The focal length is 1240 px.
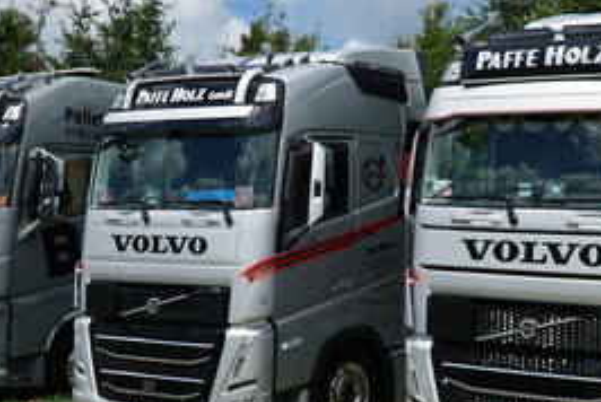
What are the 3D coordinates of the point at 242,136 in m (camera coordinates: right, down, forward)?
(-0.52, -0.59, 11.26)

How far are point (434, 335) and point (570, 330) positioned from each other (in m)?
1.14

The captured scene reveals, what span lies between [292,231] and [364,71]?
6.58 feet

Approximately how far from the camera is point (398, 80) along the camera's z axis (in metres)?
12.6

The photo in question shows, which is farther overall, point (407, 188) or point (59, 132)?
point (59, 132)

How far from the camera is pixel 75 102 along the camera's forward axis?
14.3 m

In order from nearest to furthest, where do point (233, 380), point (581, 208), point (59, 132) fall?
point (581, 208) < point (233, 380) < point (59, 132)

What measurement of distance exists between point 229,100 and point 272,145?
0.63 m

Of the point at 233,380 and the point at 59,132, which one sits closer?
the point at 233,380

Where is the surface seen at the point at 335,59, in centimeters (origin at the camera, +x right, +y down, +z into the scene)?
(34, -138, 1206)

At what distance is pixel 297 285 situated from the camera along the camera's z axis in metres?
11.2

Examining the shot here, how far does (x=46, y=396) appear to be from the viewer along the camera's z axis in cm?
1417

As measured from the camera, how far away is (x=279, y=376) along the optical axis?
11.1 meters

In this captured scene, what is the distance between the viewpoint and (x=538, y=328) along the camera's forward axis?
910 cm

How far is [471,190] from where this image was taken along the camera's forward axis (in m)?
9.51

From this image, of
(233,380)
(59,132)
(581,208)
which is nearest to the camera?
(581,208)

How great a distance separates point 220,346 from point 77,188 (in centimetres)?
394

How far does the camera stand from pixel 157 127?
1165 centimetres

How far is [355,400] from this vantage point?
1210 cm

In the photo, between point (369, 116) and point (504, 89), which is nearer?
point (504, 89)

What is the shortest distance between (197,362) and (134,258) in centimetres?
118

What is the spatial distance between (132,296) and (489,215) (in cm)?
391

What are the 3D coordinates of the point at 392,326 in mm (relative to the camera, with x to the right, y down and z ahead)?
(911, 1248, 12342)
